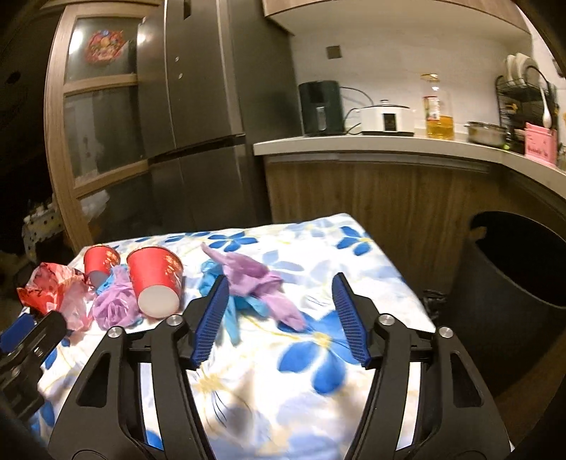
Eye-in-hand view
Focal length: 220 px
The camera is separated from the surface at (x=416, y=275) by seventy-six centimetres.
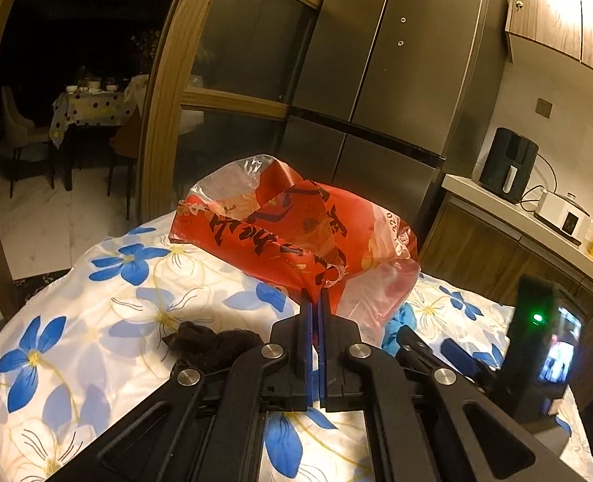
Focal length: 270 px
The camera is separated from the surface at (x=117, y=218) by one hundred forty-seven centimetres.
